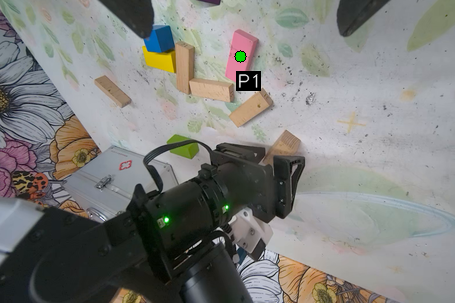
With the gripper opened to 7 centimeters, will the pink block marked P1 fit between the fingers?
Yes.
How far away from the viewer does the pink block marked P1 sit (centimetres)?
25.5 centimeters.
